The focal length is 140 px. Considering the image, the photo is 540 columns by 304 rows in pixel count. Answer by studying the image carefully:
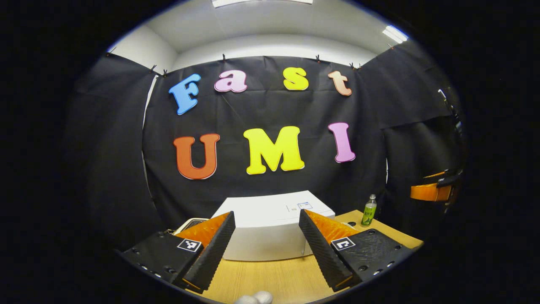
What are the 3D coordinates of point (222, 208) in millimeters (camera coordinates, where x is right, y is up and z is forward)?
(-180, -234, 453)

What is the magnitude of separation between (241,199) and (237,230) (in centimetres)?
22.4

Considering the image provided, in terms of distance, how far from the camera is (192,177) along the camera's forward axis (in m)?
0.69

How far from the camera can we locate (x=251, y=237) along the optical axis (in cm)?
33.1

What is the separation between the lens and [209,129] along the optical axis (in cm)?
74.4

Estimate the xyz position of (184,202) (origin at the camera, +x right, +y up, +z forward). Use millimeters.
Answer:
(-525, -345, 670)

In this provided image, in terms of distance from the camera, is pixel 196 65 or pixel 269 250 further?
pixel 196 65

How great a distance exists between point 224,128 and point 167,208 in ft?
2.40

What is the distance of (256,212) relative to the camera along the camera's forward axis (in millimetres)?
421

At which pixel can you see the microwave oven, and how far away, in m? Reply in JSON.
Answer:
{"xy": [270, 228], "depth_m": 0.333}

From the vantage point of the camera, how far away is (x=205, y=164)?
2.372 feet

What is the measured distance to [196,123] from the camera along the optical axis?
2.386 ft

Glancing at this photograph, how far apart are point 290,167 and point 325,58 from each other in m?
1.15

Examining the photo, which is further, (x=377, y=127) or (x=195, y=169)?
(x=377, y=127)

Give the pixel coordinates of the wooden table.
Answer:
[270, 278]

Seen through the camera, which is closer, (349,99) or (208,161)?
(208,161)

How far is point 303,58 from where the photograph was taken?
838 mm

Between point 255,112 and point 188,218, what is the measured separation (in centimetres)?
89.5

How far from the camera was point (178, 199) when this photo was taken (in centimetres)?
66.0
